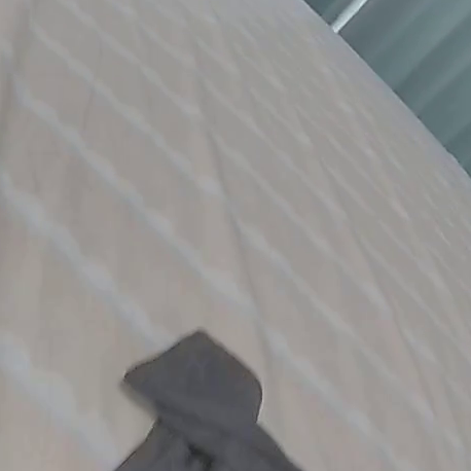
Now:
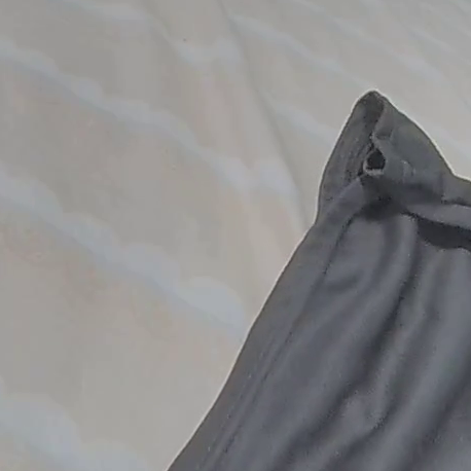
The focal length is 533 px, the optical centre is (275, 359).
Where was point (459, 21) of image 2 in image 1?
[314, 223]
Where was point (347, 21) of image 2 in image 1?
[160, 213]
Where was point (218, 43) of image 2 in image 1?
out of view
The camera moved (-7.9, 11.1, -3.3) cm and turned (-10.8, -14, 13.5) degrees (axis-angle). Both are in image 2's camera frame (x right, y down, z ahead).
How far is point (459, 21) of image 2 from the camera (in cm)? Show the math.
In image 1: (314, 223)
Lens distortion: too large to triangulate
Estimated depth ~ 47.2 cm
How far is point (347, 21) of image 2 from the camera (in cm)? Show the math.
In image 1: (160, 213)
Lens distortion: too large to triangulate
Estimated depth ~ 37.4 cm
